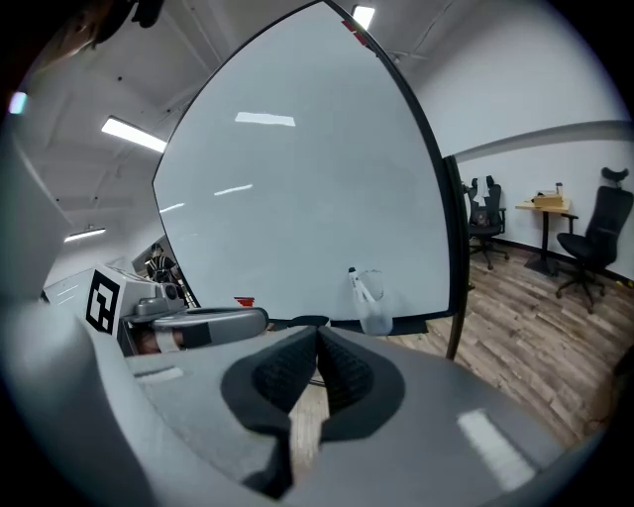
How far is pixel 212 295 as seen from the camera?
0.652 metres

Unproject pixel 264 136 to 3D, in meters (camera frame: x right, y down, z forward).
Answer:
(-0.126, -0.275, 0.289)

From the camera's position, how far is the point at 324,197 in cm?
29.5

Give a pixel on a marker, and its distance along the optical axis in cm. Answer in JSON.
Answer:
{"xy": [358, 283], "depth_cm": 31.4}

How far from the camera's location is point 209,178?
39.6 centimetres

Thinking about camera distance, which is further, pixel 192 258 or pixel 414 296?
pixel 192 258

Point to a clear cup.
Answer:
(374, 307)

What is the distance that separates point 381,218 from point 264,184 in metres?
0.281

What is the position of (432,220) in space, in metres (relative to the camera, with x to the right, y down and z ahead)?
(0.213, -0.060, 0.235)

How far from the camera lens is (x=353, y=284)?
1.047 ft

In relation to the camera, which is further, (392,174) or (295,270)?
(295,270)

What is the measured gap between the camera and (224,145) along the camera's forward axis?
334mm

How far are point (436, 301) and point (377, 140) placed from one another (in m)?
0.359

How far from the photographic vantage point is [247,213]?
0.383 m

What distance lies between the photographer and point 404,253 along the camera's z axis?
275 millimetres

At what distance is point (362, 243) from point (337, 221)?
6.8 centimetres

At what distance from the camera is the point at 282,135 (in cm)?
27.6

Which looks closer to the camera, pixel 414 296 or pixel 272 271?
pixel 414 296

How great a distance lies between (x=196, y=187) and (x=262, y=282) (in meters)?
0.431
